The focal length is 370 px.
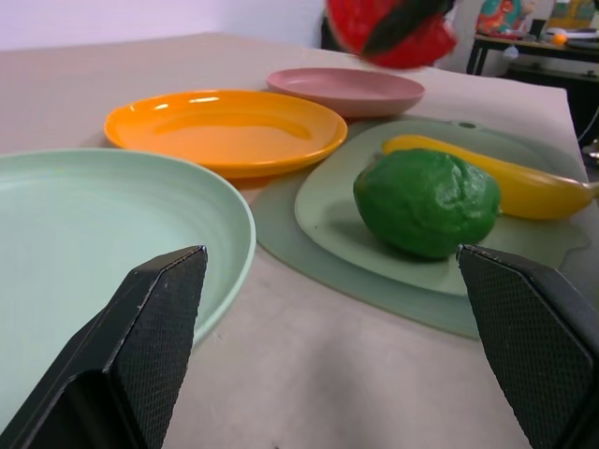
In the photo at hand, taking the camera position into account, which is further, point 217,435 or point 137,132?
point 137,132

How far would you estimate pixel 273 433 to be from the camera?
0.112m

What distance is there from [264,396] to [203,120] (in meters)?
0.284

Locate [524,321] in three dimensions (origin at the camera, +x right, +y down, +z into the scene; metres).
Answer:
(0.043, 0.018, 0.070)

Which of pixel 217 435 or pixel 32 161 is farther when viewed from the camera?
pixel 32 161

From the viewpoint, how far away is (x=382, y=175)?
172 millimetres

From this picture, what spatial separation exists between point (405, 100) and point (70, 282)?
346 mm

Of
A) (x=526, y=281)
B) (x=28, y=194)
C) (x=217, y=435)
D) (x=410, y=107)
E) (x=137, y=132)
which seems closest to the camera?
(x=526, y=281)

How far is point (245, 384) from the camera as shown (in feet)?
0.411

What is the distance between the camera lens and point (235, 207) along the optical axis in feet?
0.599

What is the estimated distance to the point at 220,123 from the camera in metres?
0.345

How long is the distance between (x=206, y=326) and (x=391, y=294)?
3.43 inches

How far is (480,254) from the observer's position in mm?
86

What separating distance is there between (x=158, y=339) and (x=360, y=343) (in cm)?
9.2

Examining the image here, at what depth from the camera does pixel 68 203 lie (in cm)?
20.7

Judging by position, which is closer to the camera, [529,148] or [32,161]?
[32,161]

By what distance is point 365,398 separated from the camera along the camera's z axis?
12.4 centimetres

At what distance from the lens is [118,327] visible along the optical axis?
0.062 metres

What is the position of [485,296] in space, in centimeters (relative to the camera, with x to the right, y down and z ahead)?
(4.4, 1.7, 8.6)

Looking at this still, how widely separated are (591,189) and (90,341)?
10.84 inches

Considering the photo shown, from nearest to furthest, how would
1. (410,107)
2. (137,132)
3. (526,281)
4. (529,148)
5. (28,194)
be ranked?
(526,281) → (28,194) → (137,132) → (529,148) → (410,107)

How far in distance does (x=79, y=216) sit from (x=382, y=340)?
0.169m

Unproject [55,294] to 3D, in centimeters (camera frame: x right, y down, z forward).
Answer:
(-10.1, 2.8, 15.1)
